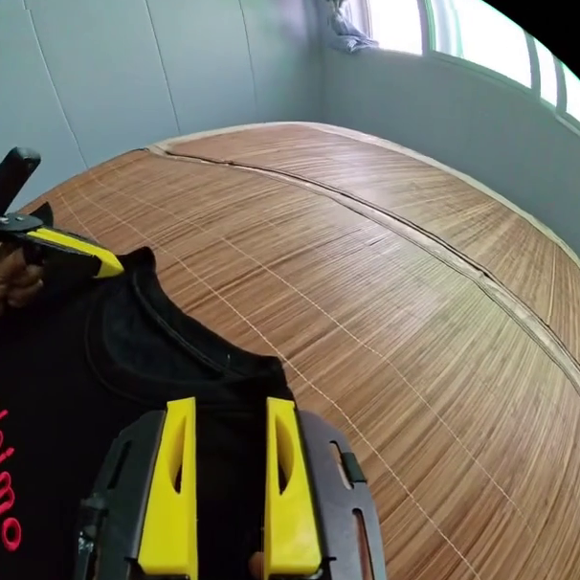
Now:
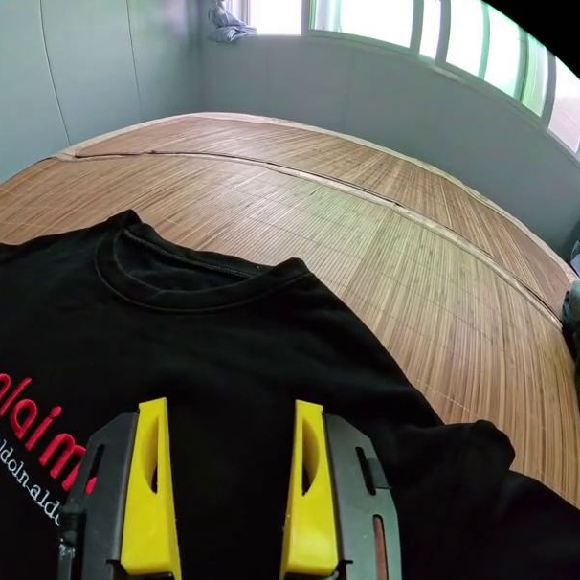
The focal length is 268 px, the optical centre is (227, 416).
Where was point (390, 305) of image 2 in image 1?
[394, 445]
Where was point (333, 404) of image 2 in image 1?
[216, 568]
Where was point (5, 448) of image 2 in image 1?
out of view
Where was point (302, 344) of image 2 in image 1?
[224, 481]
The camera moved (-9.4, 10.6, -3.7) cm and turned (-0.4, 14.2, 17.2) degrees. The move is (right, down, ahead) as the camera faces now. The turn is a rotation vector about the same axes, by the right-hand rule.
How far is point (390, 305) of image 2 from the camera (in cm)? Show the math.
Same point in image 1: (394, 445)
Lens distortion: too large to triangulate
Depth ~ 24.1 cm
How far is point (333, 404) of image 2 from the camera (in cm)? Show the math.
Same point in image 1: (216, 568)
Lens distortion: too large to triangulate
Depth ~ 18.8 cm
